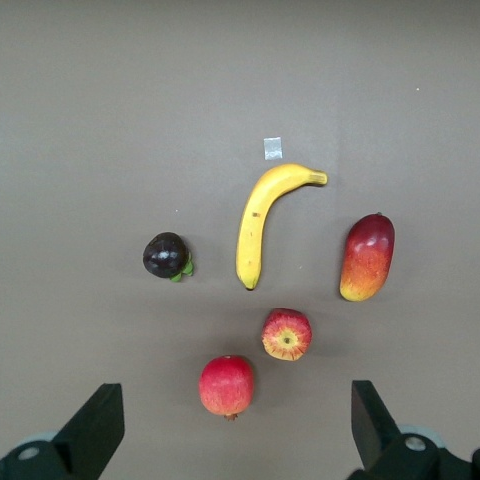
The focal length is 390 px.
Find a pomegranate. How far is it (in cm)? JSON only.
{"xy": [226, 386], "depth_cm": 50.7}
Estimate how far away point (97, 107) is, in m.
0.55
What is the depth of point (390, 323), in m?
0.56
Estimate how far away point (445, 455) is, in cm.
10.3
